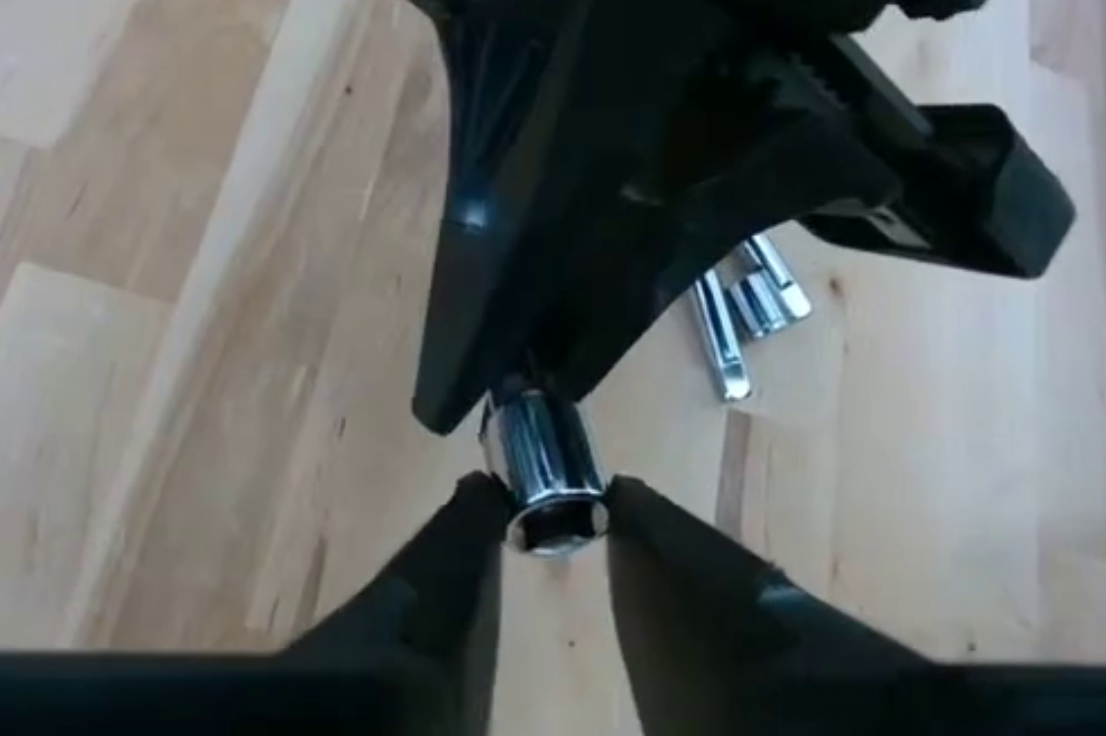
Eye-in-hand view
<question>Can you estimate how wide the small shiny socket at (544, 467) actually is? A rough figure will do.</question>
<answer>13 mm.</answer>
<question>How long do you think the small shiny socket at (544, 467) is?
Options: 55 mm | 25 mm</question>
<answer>25 mm</answer>
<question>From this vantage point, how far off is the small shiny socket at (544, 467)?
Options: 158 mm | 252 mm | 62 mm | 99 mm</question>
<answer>99 mm</answer>
